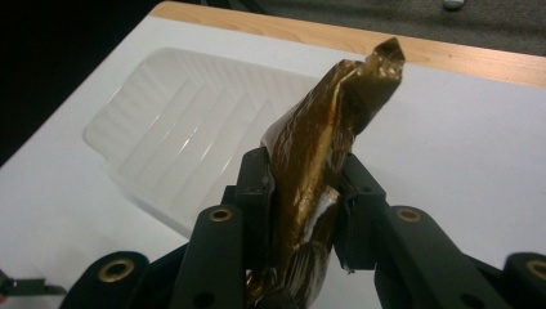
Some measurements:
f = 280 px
Query: Find a can. Give the pixel, then the depth in mm. It may not be in the frame, in which case answer NOT_FOUND.
Result: NOT_FOUND
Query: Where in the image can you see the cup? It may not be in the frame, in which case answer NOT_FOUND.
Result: NOT_FOUND
